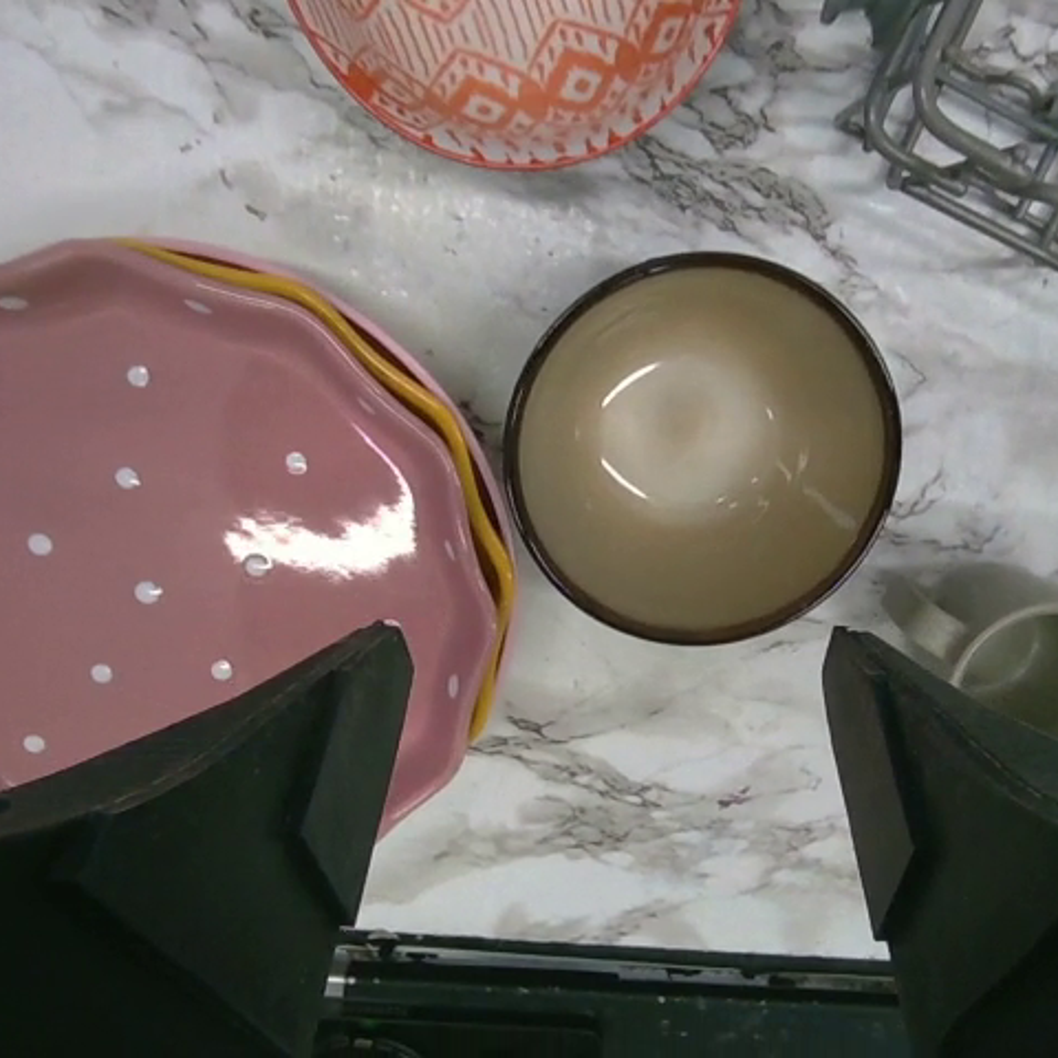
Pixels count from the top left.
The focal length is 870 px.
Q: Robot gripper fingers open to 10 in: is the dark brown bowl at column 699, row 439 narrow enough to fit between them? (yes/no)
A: Yes.
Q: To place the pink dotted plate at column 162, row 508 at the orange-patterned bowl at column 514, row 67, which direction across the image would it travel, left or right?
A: Right.
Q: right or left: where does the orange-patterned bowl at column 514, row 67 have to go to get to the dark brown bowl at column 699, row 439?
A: Right.
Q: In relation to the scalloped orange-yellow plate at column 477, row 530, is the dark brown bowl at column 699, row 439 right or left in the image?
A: Right.
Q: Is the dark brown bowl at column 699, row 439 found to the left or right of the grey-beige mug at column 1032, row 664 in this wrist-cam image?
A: Left.
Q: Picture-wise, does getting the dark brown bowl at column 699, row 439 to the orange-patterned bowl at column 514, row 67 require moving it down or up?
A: Up.
